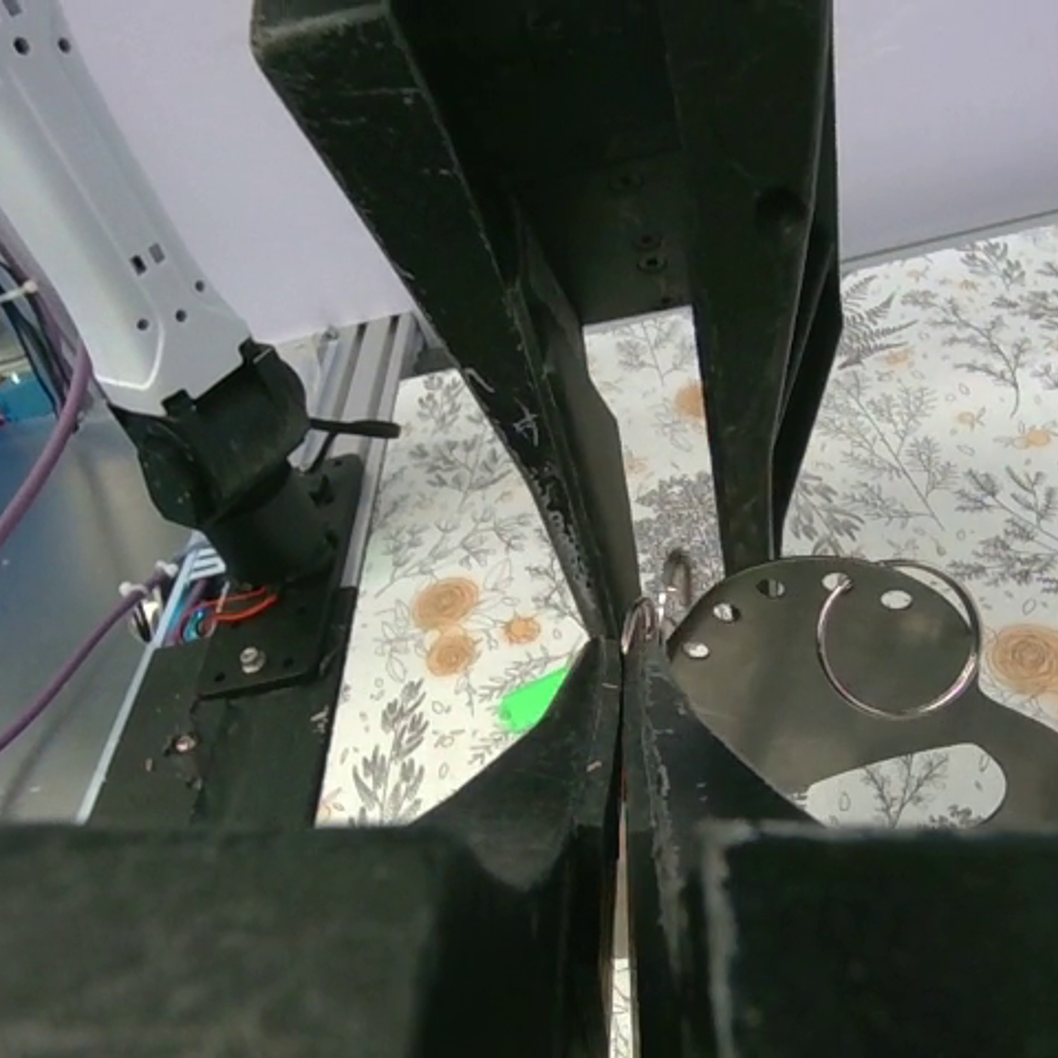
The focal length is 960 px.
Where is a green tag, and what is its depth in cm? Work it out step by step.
Location: (519, 699)
Endpoints: (506, 725), (563, 669)
Apparent size = √((563 - 506)² + (725 - 669)²) = 80 px
Actual size ≈ 3.8 cm
Distance = focal length · actual size / apparent size = 960 · 3.8 / 80 = 45.6 cm
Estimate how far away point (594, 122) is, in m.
0.15
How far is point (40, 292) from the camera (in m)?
0.75
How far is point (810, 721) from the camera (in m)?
0.15
